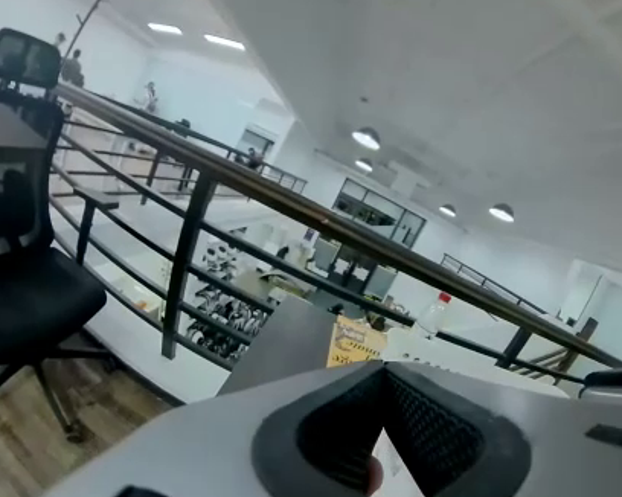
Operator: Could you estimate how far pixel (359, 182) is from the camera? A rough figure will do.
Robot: 681 cm
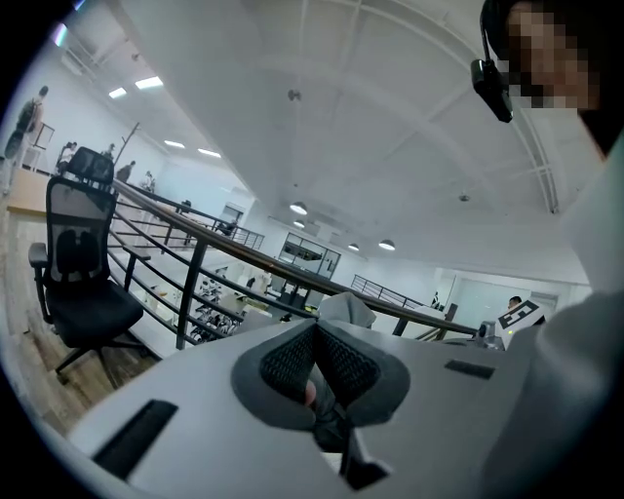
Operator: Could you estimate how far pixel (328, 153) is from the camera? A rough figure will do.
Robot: 322 cm
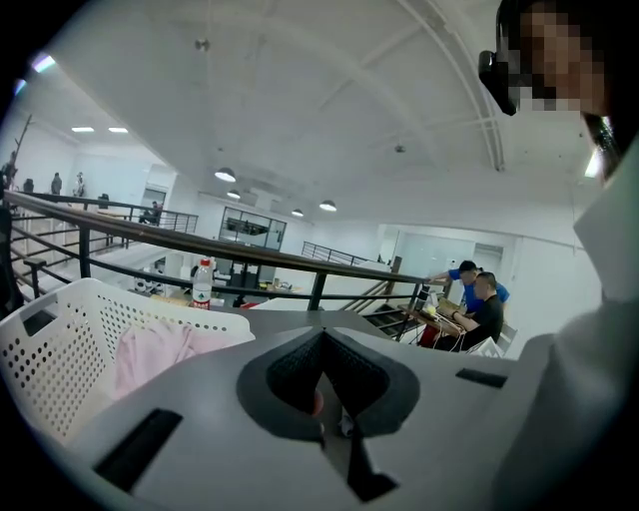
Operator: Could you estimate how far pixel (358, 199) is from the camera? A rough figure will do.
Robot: 486 cm
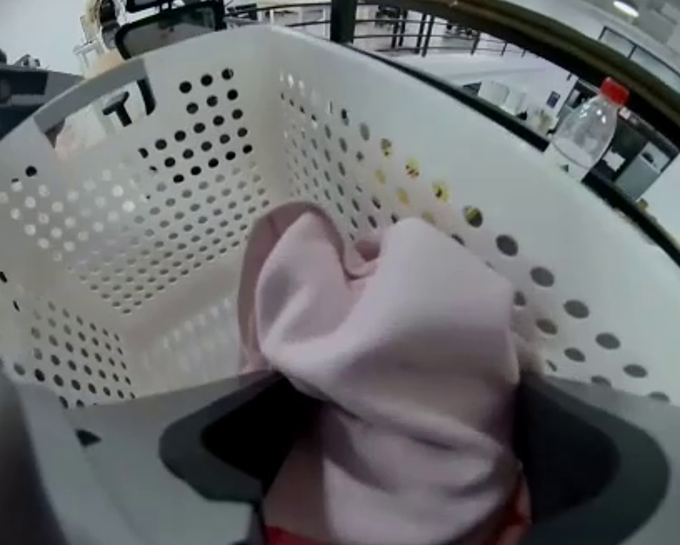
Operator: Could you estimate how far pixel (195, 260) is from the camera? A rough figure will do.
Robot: 26 cm
